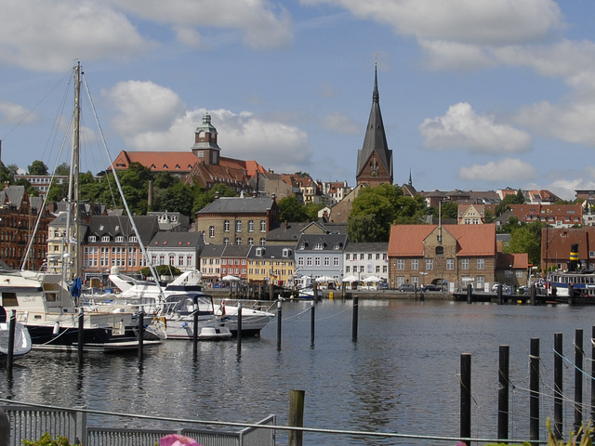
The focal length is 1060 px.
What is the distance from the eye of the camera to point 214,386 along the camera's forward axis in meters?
38.5

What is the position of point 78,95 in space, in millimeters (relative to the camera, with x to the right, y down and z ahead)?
(-11681, -6878, 57601)

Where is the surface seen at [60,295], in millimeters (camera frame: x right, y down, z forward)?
(-10719, 3266, 49428)

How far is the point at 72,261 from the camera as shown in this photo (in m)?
55.6

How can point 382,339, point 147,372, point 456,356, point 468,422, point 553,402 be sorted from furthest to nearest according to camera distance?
1. point 382,339
2. point 456,356
3. point 147,372
4. point 553,402
5. point 468,422

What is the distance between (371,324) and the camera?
7758cm

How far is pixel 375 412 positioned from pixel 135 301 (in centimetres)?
3075

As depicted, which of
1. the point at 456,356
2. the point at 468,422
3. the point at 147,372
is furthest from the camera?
the point at 456,356

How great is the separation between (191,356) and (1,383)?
1183cm

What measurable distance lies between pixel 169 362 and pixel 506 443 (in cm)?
4430

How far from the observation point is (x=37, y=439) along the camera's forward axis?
1088 cm

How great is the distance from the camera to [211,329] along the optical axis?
55.4m

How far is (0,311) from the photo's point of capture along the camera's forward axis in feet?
153

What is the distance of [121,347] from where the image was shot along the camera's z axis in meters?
49.4

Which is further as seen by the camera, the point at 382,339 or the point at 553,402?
the point at 382,339

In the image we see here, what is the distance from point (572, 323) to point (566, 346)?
24545mm

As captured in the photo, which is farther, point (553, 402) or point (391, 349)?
point (391, 349)

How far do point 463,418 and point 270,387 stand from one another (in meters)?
17.6

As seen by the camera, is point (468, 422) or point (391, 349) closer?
point (468, 422)

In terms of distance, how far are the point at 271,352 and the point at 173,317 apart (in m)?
6.01

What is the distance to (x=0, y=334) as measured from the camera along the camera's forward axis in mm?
44182

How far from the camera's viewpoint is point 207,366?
4523 cm

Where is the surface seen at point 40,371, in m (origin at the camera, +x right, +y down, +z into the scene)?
(-10.02, 5.80, 42.71)
